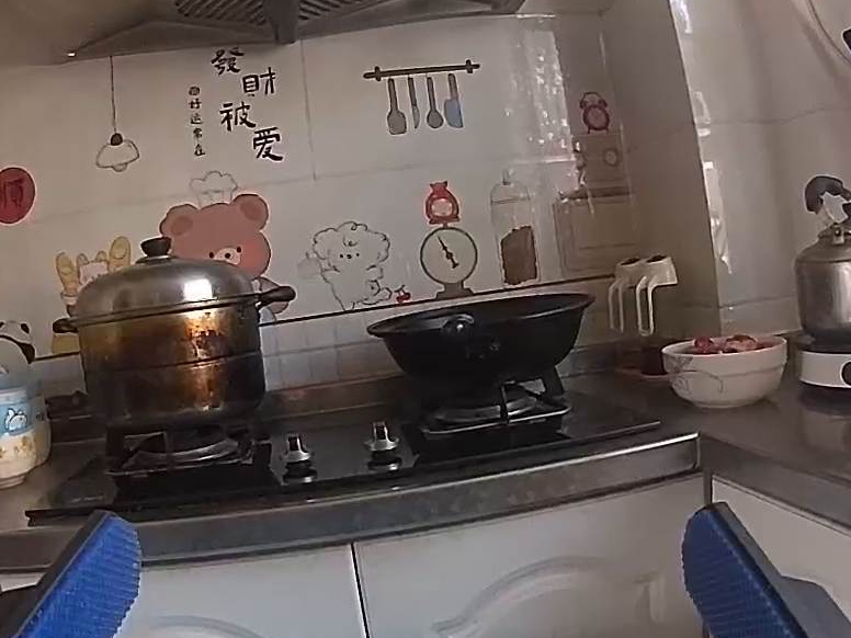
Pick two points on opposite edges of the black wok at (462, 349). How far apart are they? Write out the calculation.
Physical size ≈ 24.6 cm
Endpoints: (395, 360), (576, 333)
Apparent size = √((576 − 395)² + (360 − 333)²) = 183 px
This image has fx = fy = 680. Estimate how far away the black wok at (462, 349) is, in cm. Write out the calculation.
Distance = focal length × physical size / apparent size = 680 × 24.6 / 183 = 91.4 cm
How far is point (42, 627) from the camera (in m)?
0.081
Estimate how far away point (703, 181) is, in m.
1.003
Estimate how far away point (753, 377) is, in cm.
75.5
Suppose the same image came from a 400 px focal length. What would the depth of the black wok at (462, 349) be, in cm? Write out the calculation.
Distance = focal length × physical size / apparent size = 400 × 24.6 / 183 = 53.8 cm
